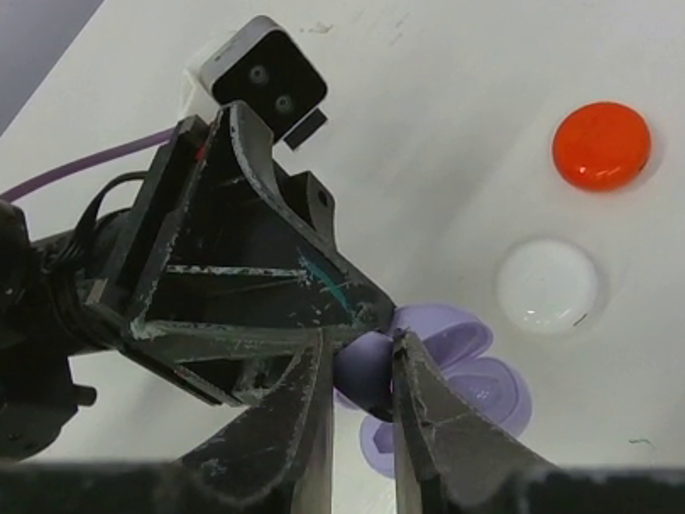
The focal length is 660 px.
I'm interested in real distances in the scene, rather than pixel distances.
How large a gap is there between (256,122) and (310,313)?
94mm

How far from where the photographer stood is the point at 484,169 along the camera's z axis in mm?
378

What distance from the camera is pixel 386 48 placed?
449 millimetres

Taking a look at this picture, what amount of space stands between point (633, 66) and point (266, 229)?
251 mm

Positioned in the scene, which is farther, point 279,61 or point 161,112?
point 161,112

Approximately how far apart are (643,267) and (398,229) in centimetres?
13.8

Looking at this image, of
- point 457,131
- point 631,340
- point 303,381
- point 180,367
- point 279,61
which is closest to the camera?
point 303,381

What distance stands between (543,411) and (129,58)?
46.3 cm

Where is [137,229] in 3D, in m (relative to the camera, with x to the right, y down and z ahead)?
(-0.070, -0.009, 0.229)

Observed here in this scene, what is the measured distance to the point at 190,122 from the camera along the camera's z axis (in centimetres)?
25.4

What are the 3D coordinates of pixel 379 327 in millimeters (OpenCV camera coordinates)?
(10, 19, 177)

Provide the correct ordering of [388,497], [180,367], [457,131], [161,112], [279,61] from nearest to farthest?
[180,367], [279,61], [388,497], [457,131], [161,112]

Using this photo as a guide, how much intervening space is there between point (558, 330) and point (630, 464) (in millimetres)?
70

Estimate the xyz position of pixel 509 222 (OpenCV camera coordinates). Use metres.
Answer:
(0.092, -0.019, 0.359)

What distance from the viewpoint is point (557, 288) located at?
32.5 centimetres

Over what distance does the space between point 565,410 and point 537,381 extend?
20 millimetres

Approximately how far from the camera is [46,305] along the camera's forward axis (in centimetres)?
27.1

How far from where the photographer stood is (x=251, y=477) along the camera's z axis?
2.79 inches

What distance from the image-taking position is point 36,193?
0.57 meters

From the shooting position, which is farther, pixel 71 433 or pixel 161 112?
pixel 161 112

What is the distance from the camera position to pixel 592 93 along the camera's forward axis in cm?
36.4

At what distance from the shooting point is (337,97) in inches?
17.83
